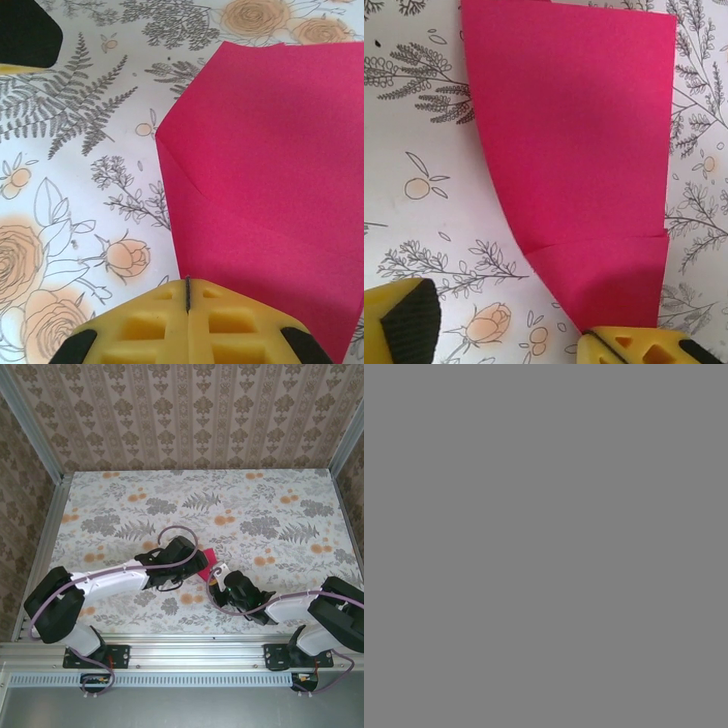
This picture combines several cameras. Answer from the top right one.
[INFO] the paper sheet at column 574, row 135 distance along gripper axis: 9 centimeters
